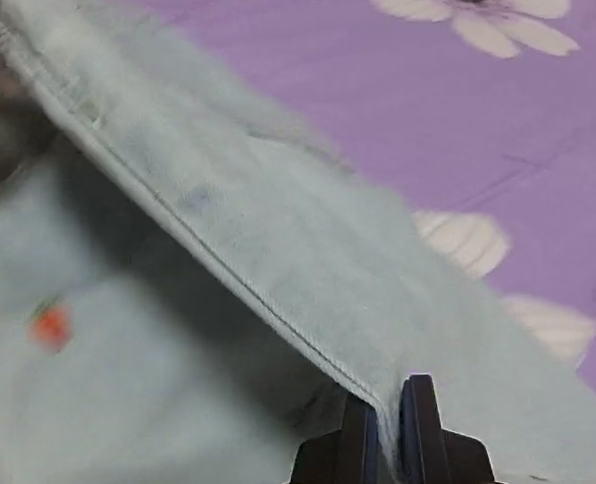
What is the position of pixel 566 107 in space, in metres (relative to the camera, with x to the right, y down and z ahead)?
(0.221, -0.115, 0.413)

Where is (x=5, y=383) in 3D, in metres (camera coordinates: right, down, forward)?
(-0.116, 0.053, 0.188)

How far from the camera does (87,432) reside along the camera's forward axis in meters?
0.181

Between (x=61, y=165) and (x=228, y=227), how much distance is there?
0.158 metres

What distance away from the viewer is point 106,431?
7.17 inches

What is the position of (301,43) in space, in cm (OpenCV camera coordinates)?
(-0.1, -14.8, 39.5)

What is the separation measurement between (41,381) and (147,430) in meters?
0.048

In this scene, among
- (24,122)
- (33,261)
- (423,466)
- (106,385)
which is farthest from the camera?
(24,122)

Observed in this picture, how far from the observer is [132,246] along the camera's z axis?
22.8 centimetres

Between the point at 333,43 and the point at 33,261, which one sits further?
the point at 333,43

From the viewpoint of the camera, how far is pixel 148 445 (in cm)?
18.0

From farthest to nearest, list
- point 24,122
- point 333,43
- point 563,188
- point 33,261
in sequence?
point 333,43 → point 563,188 → point 24,122 → point 33,261

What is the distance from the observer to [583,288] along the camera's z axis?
27.7cm

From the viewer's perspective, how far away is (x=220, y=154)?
151 millimetres

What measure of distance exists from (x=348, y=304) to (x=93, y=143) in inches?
3.54

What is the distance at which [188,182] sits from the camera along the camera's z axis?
146 mm

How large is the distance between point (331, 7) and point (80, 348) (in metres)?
0.360

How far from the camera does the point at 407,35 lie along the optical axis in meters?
0.437

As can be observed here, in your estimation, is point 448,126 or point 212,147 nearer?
point 212,147

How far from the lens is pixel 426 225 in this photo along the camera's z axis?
29.0 centimetres

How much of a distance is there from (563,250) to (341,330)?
0.223m

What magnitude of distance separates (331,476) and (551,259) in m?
0.250

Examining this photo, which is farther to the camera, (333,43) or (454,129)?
(333,43)
